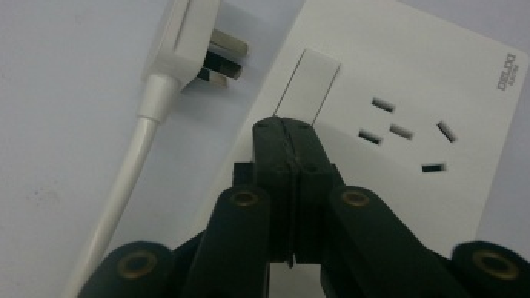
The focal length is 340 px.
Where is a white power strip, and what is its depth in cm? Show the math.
Position in the image: (401, 83)
Edges: (255, 101), (488, 194)
Size in pixels = √((488 - 255)² + (194 - 101)²) = 251 px
Actual size ≈ 8.3 cm
Depth = focal length × actual size / size in pixels = 340 × 8.3 / 251 = 11.2 cm
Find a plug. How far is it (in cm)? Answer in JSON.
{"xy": [180, 60], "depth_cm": 11.2}
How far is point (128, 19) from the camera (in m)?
0.154
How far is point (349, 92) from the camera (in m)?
0.118
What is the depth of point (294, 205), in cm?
7.7
